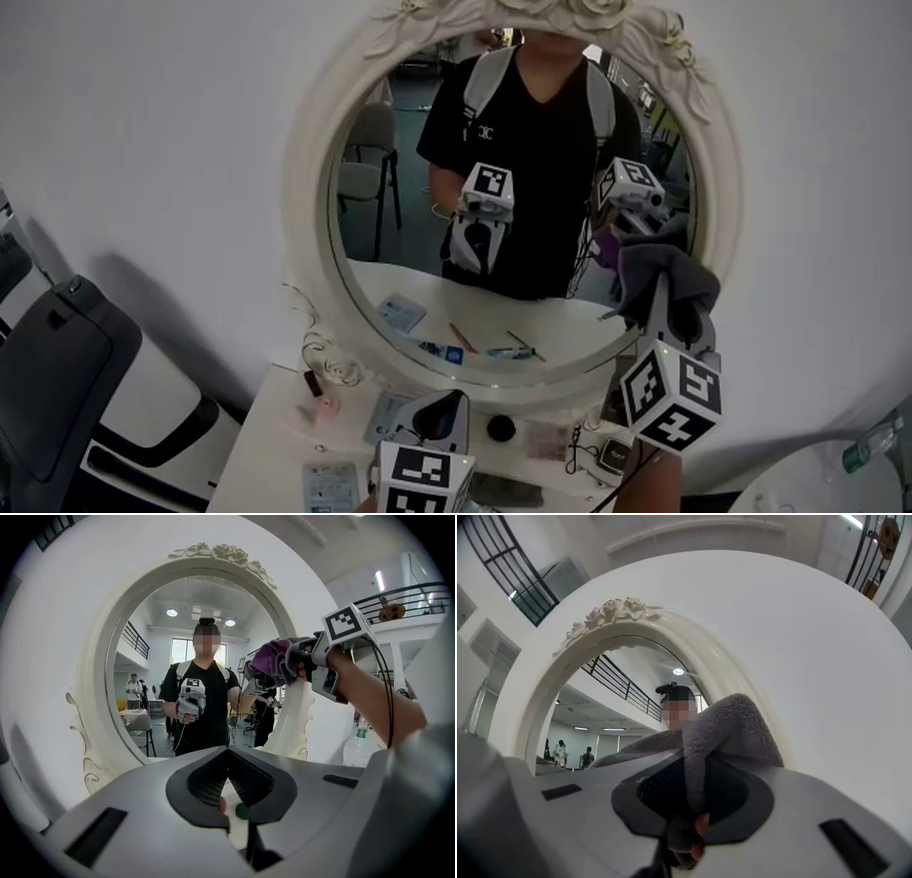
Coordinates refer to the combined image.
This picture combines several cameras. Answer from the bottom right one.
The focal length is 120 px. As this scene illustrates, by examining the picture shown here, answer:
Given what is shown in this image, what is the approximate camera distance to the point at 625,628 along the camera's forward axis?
21.5cm

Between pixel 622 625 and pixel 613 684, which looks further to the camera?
pixel 613 684

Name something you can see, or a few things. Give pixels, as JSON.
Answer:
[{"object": "cloth", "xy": [722, 727]}]

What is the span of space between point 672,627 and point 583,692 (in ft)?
10.192

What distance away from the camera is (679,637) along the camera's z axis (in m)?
0.146

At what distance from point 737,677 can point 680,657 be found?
0.235 ft

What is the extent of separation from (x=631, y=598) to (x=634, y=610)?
3.6cm

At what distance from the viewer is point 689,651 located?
133 millimetres

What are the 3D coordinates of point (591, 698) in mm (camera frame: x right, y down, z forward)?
(-2157, 68, 2579)

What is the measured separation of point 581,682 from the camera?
7.687ft

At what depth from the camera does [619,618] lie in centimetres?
20.6

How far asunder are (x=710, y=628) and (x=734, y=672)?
0.072 metres

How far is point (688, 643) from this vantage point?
138 millimetres

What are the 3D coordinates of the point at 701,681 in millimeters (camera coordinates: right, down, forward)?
(16, -14, 116)

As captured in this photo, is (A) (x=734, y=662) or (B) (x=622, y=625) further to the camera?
(B) (x=622, y=625)

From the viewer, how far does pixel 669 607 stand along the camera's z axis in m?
0.182

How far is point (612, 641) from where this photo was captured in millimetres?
252

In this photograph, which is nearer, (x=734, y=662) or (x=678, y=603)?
(x=734, y=662)
